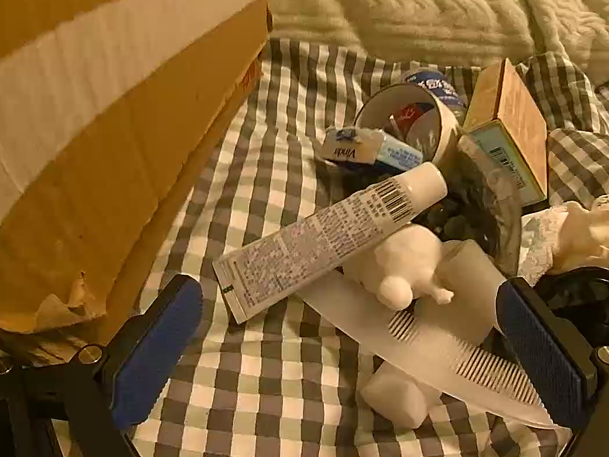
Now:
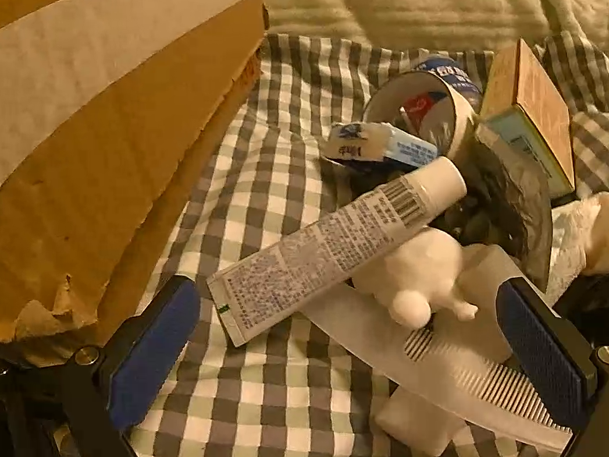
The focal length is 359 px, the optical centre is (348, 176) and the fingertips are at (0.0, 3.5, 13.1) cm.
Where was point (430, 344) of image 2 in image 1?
[411, 326]
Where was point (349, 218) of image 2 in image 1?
[344, 211]
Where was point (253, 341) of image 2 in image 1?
[253, 319]
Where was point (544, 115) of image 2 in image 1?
[523, 130]
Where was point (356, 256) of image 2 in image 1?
[350, 244]
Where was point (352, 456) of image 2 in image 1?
[339, 426]
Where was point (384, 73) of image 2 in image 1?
[377, 82]
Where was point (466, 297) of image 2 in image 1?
[444, 284]
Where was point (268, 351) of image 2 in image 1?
[265, 329]
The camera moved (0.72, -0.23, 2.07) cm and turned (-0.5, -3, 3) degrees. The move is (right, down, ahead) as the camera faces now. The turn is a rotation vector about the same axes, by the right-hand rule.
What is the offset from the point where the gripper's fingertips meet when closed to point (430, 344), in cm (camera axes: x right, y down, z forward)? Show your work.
In image 1: (411, 326)
Lens distortion: too large to triangulate
Estimated depth ≈ 13.5 cm
Right of the camera ≈ 3.4 cm
Down from the camera ≈ 7.0 cm
Offset = (right, down, depth) − fingertips = (3.4, 7.0, 13.5) − (0.0, 3.5, 13.1) = (3.4, 3.5, 0.4) cm
If I closed now, would that point be between the fingertips? no
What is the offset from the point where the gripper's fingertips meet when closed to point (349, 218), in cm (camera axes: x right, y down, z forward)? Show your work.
In image 1: (344, 211)
Lens distortion: small
Corrected for the turn = (344, 211) rotated by (0.5, 3, -3) degrees = (365, 208)
Parallax in x = 365 − 349 = 16 px
Pixels from centre = 365 − 348 = 17 px
Depth = (focal length × move right − pixels from centre × move ahead) / parallax = (359 × 0.72 − 17 × 2.07) / 16 = (258.48 − 35.19) / 16 = 223.29 / 16 = 14.0 cm
Right of the camera = (x − centre x) × depth / focal length = (349 − 348) × 14.0 / 359 = 0.0 cm
Down from the camera = (y − centre y) × depth / focal length = (218 − 176) × 14.0 / 359 = 1.6 cm
Offset = (right, down, depth) − fingertips = (0.0, 1.6, 14.0) − (0.0, 3.5, 13.1) = (0.0, -1.9, 0.9) cm
If I closed now, would that point be between the fingertips? maybe
